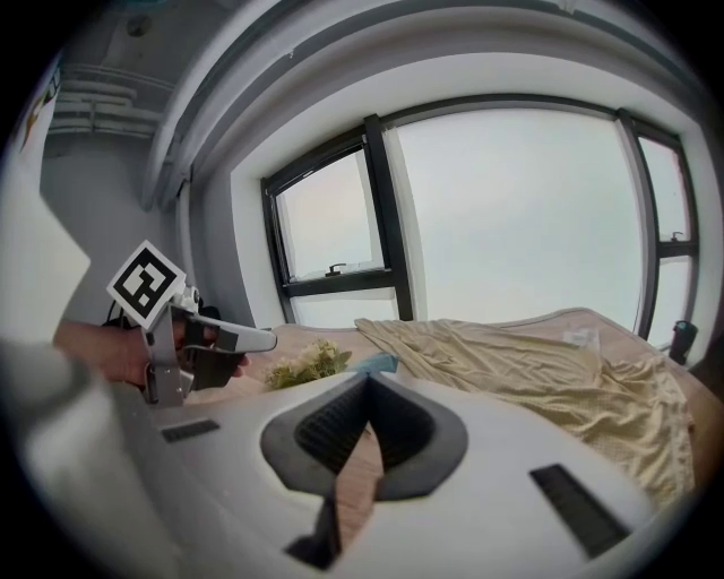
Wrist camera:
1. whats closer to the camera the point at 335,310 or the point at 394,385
point at 394,385
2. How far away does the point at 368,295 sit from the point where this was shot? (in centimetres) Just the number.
101.2
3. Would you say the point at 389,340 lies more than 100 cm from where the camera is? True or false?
false
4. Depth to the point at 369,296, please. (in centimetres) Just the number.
101.0
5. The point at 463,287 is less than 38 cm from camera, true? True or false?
false
